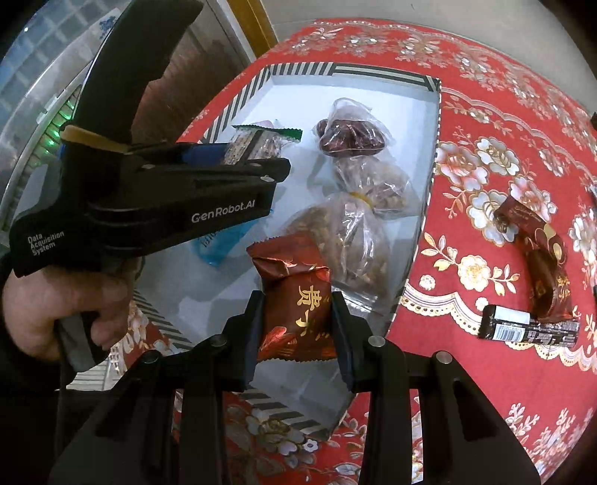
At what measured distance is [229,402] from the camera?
0.499 ft

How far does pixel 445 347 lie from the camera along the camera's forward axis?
0.413 feet

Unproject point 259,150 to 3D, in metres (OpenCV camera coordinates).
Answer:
(-0.027, -0.069, 0.160)

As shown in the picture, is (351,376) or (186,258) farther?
(186,258)

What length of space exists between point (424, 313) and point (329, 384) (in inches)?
3.29

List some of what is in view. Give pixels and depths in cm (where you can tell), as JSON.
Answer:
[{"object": "dark red snack packet", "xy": [299, 295], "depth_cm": 10.3}, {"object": "black bar packet", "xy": [530, 328]}, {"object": "red flowered tablecloth", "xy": [485, 157]}]

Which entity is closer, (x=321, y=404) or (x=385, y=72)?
(x=321, y=404)

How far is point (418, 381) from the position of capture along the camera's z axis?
6.1cm

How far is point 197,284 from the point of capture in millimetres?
193

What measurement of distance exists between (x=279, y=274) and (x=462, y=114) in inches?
10.51

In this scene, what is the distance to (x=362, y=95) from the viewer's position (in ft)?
0.717

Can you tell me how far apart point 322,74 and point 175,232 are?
0.266 m

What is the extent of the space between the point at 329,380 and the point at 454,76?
39.8cm

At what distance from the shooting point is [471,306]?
0.129m

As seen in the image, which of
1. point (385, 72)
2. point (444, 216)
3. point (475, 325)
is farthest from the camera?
point (385, 72)

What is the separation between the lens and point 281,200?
0.648 feet

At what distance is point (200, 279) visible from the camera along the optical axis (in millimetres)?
194

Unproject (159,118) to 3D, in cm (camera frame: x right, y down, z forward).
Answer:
(-31.4, -29.1, 40.3)
